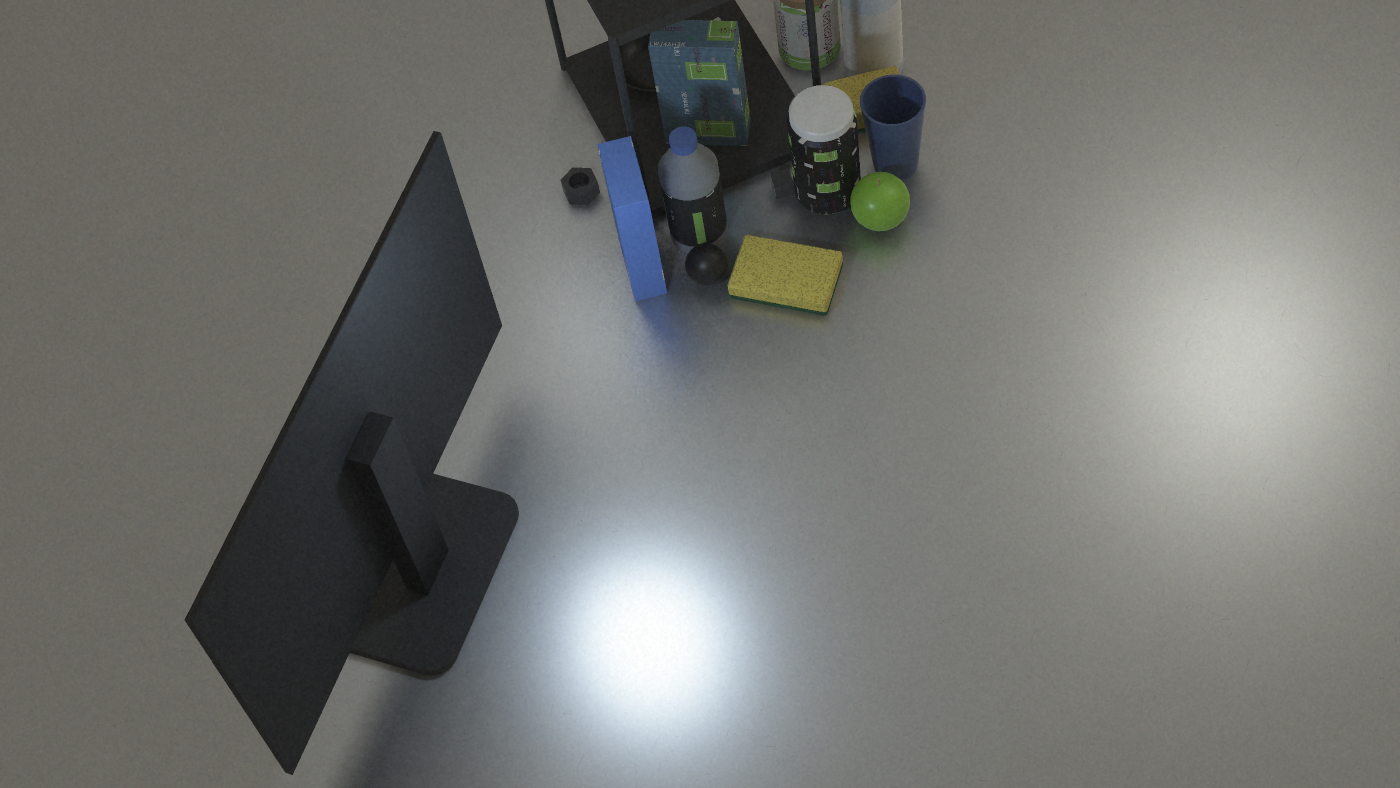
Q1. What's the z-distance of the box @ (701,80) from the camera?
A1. 8.4 feet

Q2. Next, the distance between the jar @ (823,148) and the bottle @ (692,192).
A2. 0.5 feet

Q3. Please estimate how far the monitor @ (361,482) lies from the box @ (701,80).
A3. 2.1 feet

